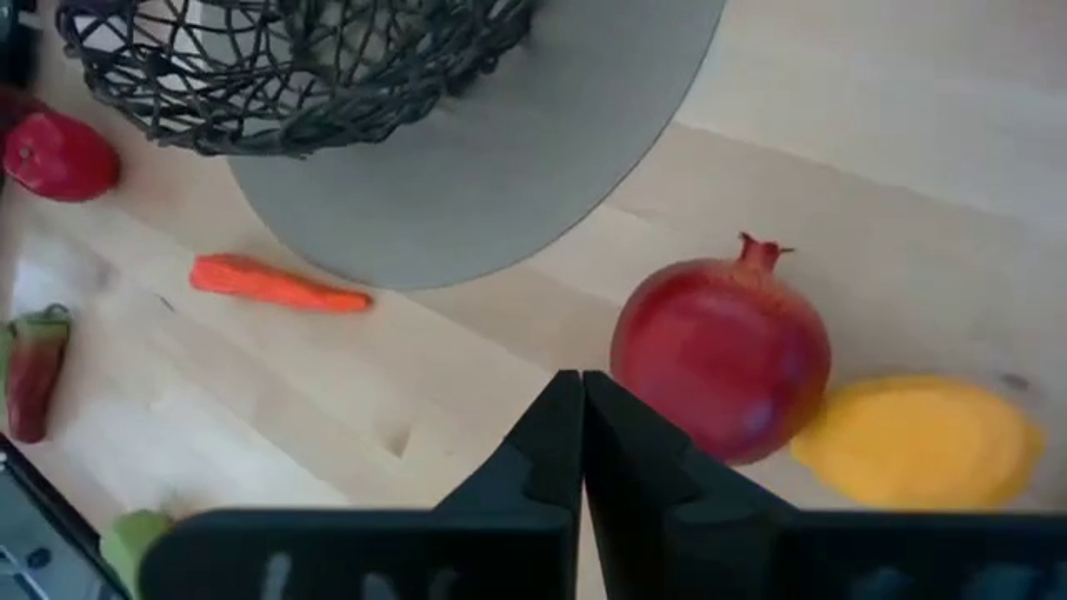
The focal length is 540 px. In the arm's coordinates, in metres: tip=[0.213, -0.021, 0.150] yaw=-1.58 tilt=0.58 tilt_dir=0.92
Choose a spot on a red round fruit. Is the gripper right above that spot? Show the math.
Red round fruit: at (721, 357)
Going straight down, the gripper lands at: (689, 340)
Error right in the picture: about 0.011 m
Error up in the picture: about -0.005 m
Picture right, in the arm's axes = (cos(yaw), sin(yaw)) = (cos(-1.58), sin(-1.58)) = (-0.009, -1.000)
Picture up, in the arm's axes = (-sin(yaw), cos(yaw)) = (1.000, -0.009)
Move = error right * picture right + error up * picture up = 0.011 * (-0.009, -1.000) + (-0.005) * (1.000, -0.009) = (-0.005, -0.011) m
Target = tip + move = (0.213, -0.021) + (-0.005, -0.011) = (0.208, -0.032) m
Distance to move = sqrt((-0.005)^2 + (-0.011)^2) = 0.012 m
Lined up (within 0.02 m)? 0.012 < 0.02, so yes
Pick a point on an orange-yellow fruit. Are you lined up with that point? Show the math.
Orange-yellow fruit: at (921, 437)
Going straight down, the gripper lands at: (689, 340)
Error right in the picture: about 0.074 m
Error up in the picture: about -0.031 m
Picture right, in the arm's axes = (cos(yaw), sin(yaw)) = (cos(-1.58), sin(-1.58)) = (-0.009, -1.000)
Picture up, in the arm's axes = (-sin(yaw), cos(yaw)) = (1.000, -0.009)
Move = error right * picture right + error up * picture up = 0.074 * (-0.009, -1.000) + (-0.031) * (1.000, -0.009) = (-0.032, -0.074) m
Target = tip + move = (0.213, -0.021) + (-0.032, -0.074) = (0.181, -0.095) m
Distance to move = sqrt((-0.032)^2 + (-0.074)^2) = 0.081 m
Lined up (within 0.02 m)? 0.081 >= 0.02, so no
